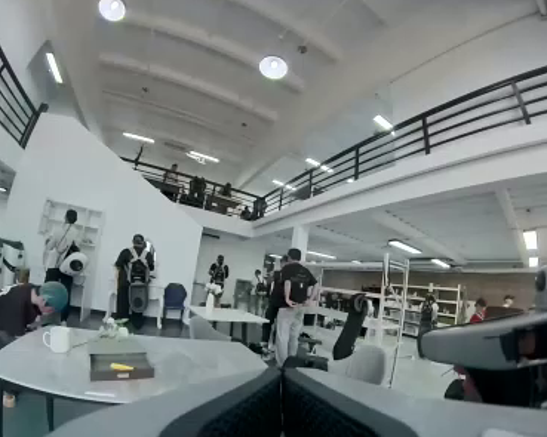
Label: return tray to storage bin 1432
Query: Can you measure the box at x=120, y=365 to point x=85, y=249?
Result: 3.85 m.
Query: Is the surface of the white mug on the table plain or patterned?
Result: Plain
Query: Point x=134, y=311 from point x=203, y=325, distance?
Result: 2.33 m.
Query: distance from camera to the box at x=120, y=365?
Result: 0.66 m.
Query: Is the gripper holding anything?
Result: No, nothing can be seen held in the gripper.
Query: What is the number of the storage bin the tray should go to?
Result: Bin 1432
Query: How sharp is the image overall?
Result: Somewhat soft and grainy
